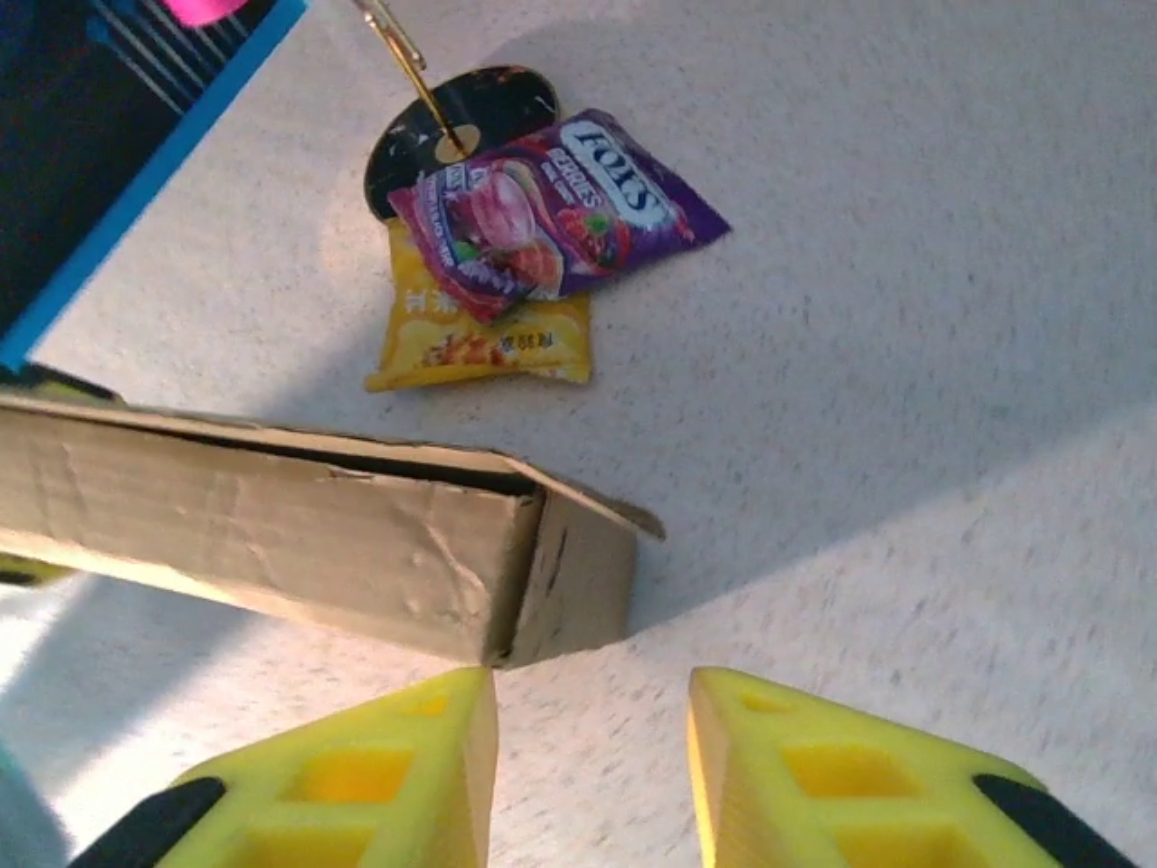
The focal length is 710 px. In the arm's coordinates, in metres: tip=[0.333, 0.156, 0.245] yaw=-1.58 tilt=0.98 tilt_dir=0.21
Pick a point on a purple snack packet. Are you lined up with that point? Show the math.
Purple snack packet: at (552, 199)
Going straight down, the gripper lands at: (773, 772)
Error right in the image ≈ -0.080 m
Error up in the image ≈ 0.297 m
Image right, in the arm's axes = (cos(yaw), sin(yaw)) = (cos(-1.58), sin(-1.58)) = (-0.009, -1.000)
Image up, in the arm's axes = (-sin(yaw), cos(yaw)) = (1.000, -0.009)
Move = error right × image right + error up × image up = -0.080 × (-0.009, -1.000) + 0.297 × (1.000, -0.009) = (0.298, 0.077) m
Target = tip + move = (0.333, 0.156) + (0.298, 0.077) = (0.631, 0.233) m
Length of the move = √(0.298² + 0.077²) = 0.308 m
Lined up (within 0.02 m)? 0.308 ≥ 0.02, so no
